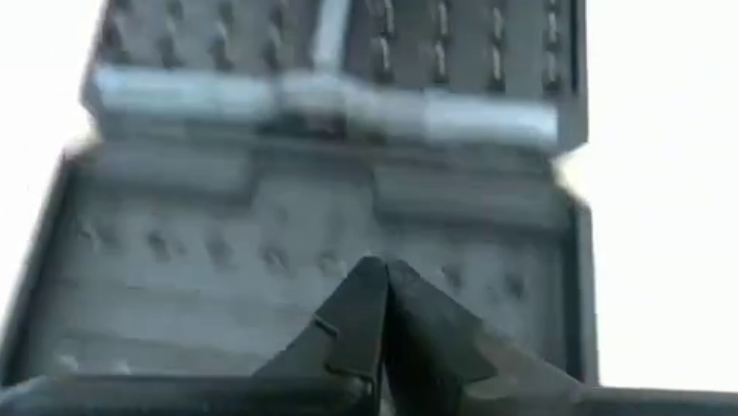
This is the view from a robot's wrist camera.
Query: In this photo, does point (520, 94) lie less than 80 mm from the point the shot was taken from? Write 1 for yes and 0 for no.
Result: 0
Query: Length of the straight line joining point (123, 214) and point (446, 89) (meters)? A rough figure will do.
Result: Best guess: 0.11 m.
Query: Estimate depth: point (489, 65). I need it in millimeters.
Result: Around 158 mm.
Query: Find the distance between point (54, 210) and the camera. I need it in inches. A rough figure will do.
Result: Looks like 6 in.
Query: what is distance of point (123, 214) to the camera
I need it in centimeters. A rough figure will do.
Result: Somewhere near 15 cm.
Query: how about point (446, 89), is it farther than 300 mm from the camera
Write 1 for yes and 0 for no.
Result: 0
